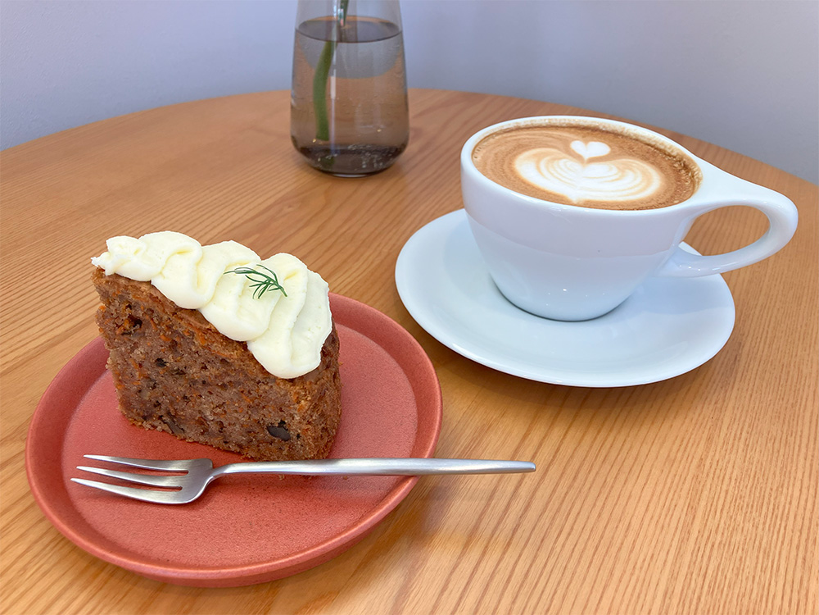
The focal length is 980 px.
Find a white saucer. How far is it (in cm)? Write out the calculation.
Position in the image: (548, 344)
Edges: (398, 288), (720, 347)
Size in pixels = √((720 − 398)² + (347 − 288)²) = 327 px
True size ≈ 14.6 cm
Distance = focal length × true size / size in pixels = 980 × 14.6 / 327 = 43.8 cm
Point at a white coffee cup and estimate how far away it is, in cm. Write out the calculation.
Position in the image: (604, 239)
Edges: (476, 241), (795, 226)
Size in pixels = √((795 − 476)² + (241 − 226)²) = 319 px
True size ≈ 13.6 cm
Distance = focal length × true size / size in pixels = 980 × 13.6 / 319 = 41.8 cm
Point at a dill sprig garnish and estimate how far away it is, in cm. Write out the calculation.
Position in the image: (260, 280)
Edges: (231, 269), (287, 293)
Size in pixels = √((287 − 231)² + (293 − 269)²) = 61 px
True size ≈ 2.2 cm
Distance = focal length × true size / size in pixels = 980 × 2.2 / 61 = 35.3 cm
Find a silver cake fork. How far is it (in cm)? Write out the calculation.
Position in the image: (205, 471)
Edges: (74, 481), (533, 465)
Size in pixels = √((533 − 74)² + (481 − 465)²) = 459 px
True size ≈ 16.0 cm
Distance = focal length × true size / size in pixels = 980 × 16.0 / 459 = 34.2 cm
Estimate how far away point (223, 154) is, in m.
0.583
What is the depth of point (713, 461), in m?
0.378
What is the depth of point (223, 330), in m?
0.338
